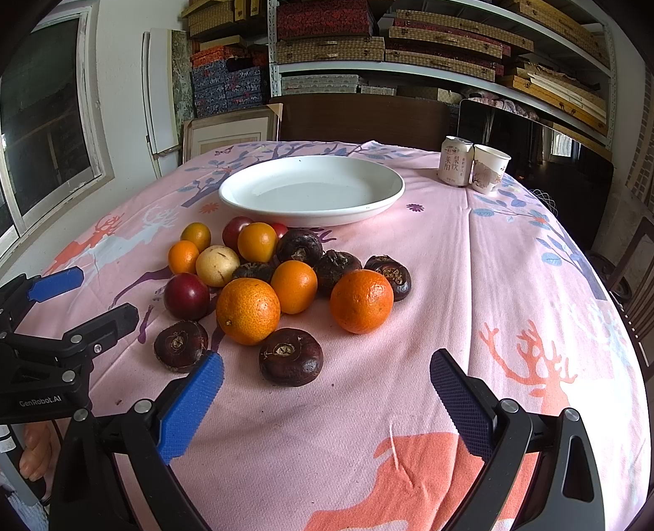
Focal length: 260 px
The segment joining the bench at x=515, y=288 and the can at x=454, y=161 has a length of 29.1 cm.
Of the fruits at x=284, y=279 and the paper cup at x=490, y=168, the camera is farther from the paper cup.
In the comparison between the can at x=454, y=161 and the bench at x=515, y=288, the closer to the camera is the bench.
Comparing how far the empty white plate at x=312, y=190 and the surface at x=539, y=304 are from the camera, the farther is the empty white plate at x=312, y=190.
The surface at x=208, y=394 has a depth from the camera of 8.8 cm.
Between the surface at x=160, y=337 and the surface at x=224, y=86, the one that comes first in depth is the surface at x=160, y=337.
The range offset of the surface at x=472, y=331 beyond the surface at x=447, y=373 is 8.7 cm.
